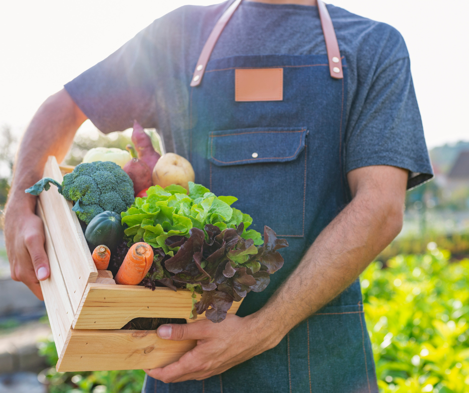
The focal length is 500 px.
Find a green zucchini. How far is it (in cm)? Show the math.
Location: (105, 231)
Opposite edges: (88, 246), (120, 217)
Size in pixels = √((120 − 88)² + (246 − 217)²) = 43 px
Actual size ≈ 6.0 cm
Distance = focal length × actual size ÷ size in pixels = 500 × 6.0 ÷ 43 = 69.8 cm
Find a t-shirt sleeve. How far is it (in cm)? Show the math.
Location: (388, 118)
Opposite edges: (394, 30), (408, 187)
Size in pixels = √((408 − 394)² + (187 − 30)²) = 158 px
Actual size ≈ 28.2 cm
Distance = focal length × actual size ÷ size in pixels = 500 × 28.2 ÷ 158 = 89.2 cm
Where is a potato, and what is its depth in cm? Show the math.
Location: (172, 171)
Opposite edges: (153, 170), (193, 172)
Size in pixels = √((193 − 153)² + (172 − 170)²) = 40 px
Actual size ≈ 7.0 cm
Distance = focal length × actual size ÷ size in pixels = 500 × 7.0 ÷ 40 = 87.5 cm
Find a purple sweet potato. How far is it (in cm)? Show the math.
Location: (144, 146)
Opposite edges: (133, 120), (152, 169)
Size in pixels = √((152 − 133)² + (169 − 120)²) = 53 px
Actual size ≈ 9.6 cm
Distance = focal length × actual size ÷ size in pixels = 500 × 9.6 ÷ 53 = 90.6 cm
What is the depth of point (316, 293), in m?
0.818
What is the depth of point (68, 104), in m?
0.981
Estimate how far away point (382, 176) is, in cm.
86.8
